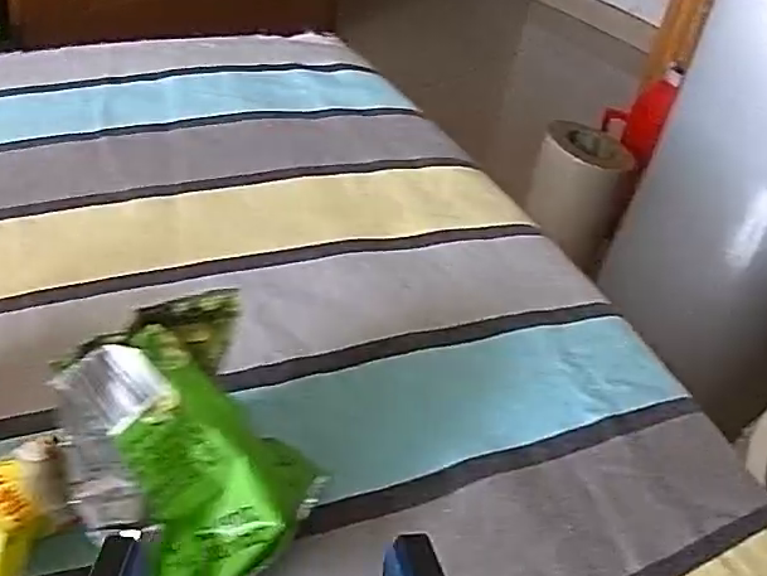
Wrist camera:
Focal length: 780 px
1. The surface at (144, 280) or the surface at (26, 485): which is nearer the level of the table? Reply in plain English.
The surface at (144, 280) is lower.
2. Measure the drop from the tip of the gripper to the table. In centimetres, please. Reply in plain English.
The tips are 5.3 centimeters up.
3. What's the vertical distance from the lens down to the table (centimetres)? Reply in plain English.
The camera is at 16.9 centimeters.
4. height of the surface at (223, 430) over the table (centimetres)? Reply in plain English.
Its height is 3.5 centimeters.
